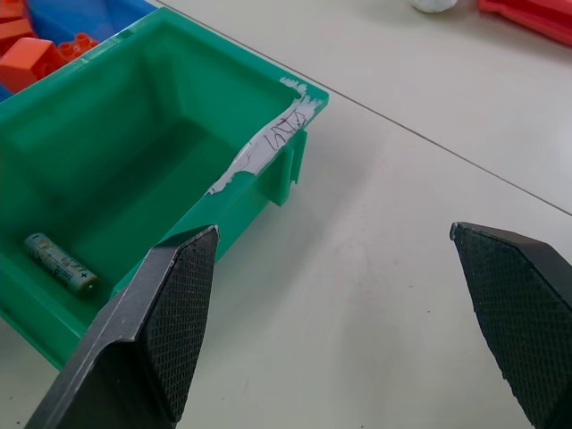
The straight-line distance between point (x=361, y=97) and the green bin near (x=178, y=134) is 148 millimeters.
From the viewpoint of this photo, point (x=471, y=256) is 90 millimeters away.
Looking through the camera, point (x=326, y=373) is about 180 millimeters away.
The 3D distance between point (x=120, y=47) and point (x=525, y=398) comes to 242 millimeters.
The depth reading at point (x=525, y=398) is 69 millimeters.
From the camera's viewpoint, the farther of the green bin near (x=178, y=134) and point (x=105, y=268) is the green bin near (x=178, y=134).
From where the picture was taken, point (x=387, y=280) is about 209 millimeters away.
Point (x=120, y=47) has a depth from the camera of 208 millimeters.
